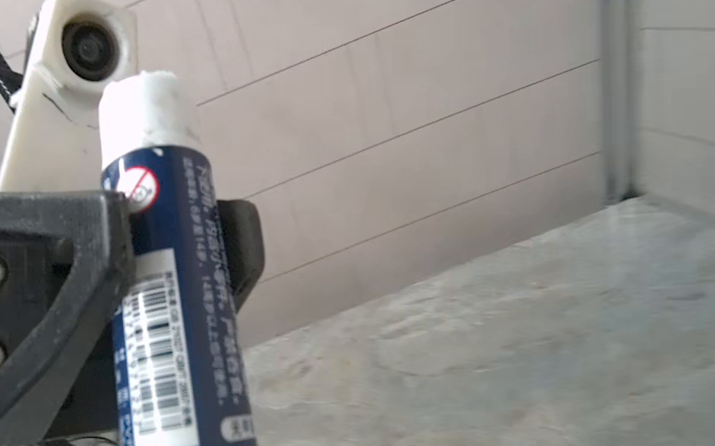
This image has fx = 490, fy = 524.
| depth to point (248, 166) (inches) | 25.5 |
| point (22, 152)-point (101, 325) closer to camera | point (101, 325) |
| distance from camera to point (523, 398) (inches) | 20.9 |
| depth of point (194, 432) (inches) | 3.1 |
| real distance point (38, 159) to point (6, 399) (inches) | 3.6 |
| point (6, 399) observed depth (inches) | 3.8 |
